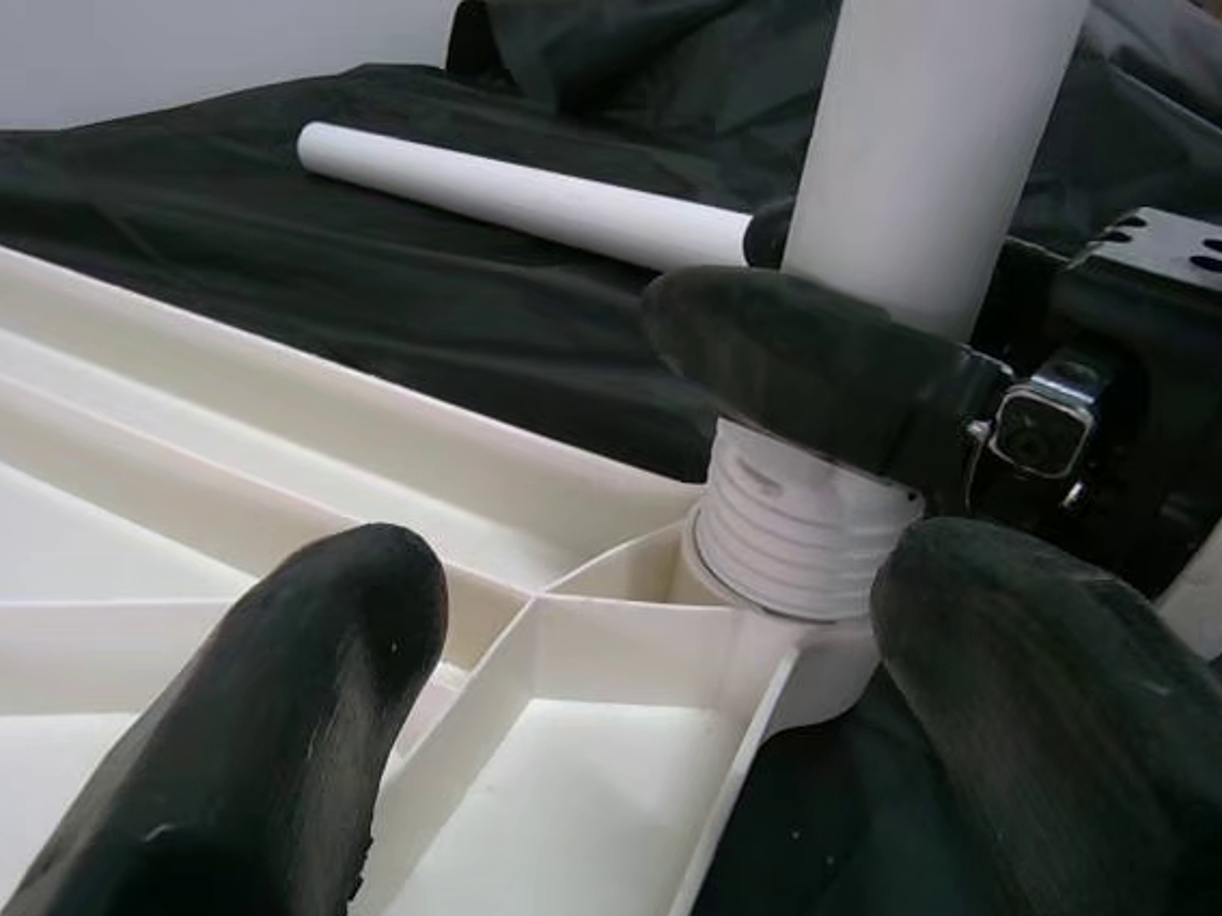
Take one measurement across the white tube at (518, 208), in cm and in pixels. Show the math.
Actual size ≈ 3.0 cm
Endpoints: (514, 230), (527, 169)
Apparent size = sqrt((527 - 514)^2 + (230 - 169)^2) = 62 px
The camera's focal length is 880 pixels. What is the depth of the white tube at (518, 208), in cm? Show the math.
Depth = focal length * actual size / apparent size = 880 * 3.0 / 62 = 42.6 cm
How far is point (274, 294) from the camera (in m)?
0.40
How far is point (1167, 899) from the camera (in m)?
0.06
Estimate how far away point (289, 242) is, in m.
0.44
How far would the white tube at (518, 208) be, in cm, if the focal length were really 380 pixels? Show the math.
Depth = focal length * actual size / apparent size = 380 * 3.0 / 62 = 18.4 cm
